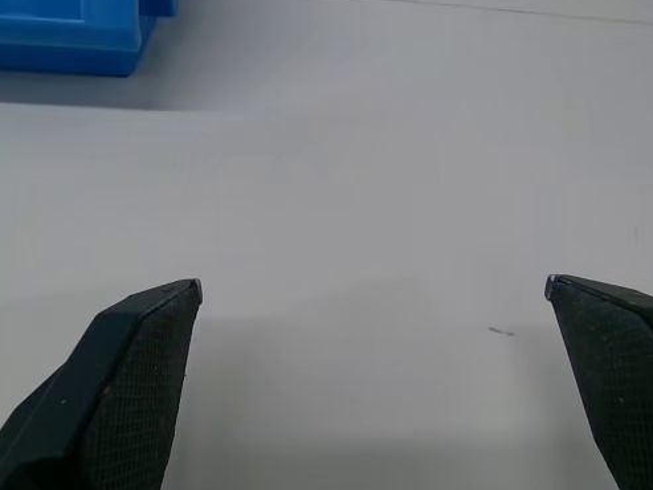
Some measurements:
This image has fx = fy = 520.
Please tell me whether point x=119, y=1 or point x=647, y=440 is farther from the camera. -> Point x=119, y=1
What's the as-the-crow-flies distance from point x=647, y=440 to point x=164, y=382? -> 7.0 cm
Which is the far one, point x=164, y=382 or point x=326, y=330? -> Point x=326, y=330
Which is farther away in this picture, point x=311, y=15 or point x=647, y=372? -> Point x=311, y=15
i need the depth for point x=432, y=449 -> 11.3 cm
